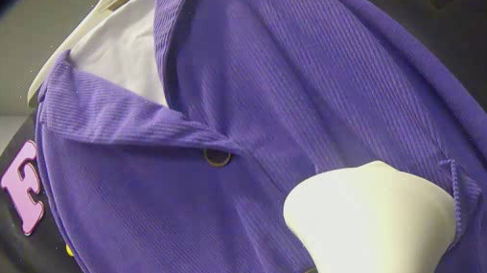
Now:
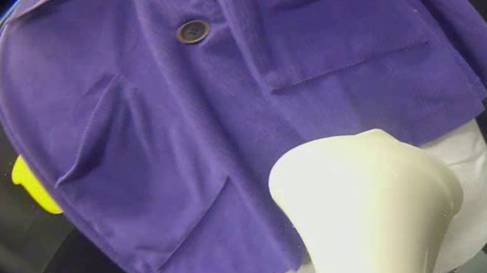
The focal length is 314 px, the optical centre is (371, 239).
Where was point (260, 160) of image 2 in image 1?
out of view
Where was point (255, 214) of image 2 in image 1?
out of view
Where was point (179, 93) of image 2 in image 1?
out of view
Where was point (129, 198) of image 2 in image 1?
out of view
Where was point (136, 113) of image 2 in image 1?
out of view
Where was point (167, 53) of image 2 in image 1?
out of view
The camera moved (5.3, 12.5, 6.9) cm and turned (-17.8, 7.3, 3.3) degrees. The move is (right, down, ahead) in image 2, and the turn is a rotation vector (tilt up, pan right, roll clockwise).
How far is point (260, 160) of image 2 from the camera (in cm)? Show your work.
In image 1: out of view, so can't triangulate
Depth ≈ 19.4 cm
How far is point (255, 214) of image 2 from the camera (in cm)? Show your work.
In image 1: out of view, so can't triangulate
Depth ≈ 20.5 cm
